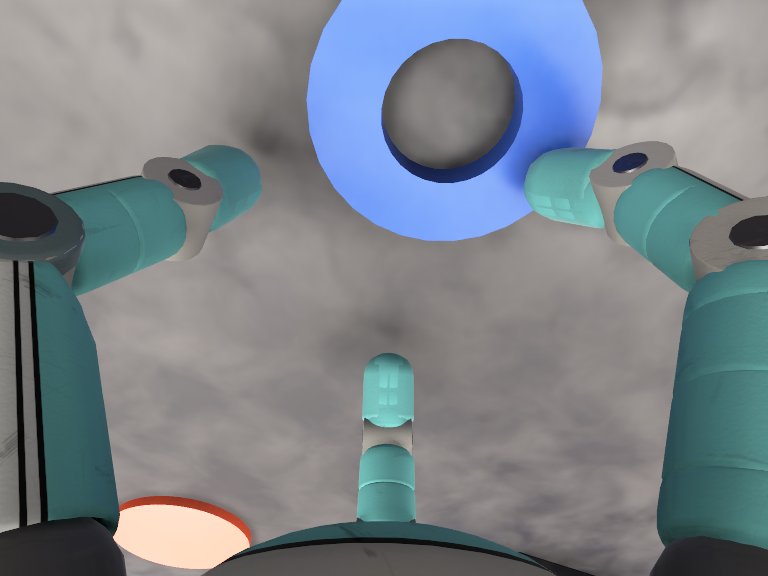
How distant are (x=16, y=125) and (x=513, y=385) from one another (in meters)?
0.234

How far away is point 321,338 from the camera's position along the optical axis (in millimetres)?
218

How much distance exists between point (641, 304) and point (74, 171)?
23.5 centimetres

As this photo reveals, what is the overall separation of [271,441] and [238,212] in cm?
17.5

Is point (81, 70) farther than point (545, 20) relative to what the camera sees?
Yes

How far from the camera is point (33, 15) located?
0.456 feet

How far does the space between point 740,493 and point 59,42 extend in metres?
0.197

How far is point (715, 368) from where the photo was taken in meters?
0.069

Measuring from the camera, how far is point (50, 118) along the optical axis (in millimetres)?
158

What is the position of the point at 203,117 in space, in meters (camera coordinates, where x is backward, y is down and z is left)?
(-0.156, -0.058, 0.061)

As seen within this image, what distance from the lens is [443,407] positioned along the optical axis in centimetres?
24.8

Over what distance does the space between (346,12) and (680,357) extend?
4.61 inches

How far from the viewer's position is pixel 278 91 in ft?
0.495

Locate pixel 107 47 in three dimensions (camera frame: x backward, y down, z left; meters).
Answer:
(-0.144, -0.075, 0.087)

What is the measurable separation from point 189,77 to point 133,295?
10.3cm

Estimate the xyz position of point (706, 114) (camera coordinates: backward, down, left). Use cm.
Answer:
(-15.3, -5.8, -10.7)

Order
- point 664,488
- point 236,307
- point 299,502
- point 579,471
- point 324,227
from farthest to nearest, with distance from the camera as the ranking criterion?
point 299,502 > point 579,471 > point 236,307 > point 324,227 > point 664,488

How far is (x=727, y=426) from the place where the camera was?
0.203ft

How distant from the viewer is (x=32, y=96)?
0.153 metres

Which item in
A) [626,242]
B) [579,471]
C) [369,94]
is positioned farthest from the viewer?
[579,471]

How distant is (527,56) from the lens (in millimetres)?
132

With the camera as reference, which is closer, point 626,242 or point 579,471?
point 626,242
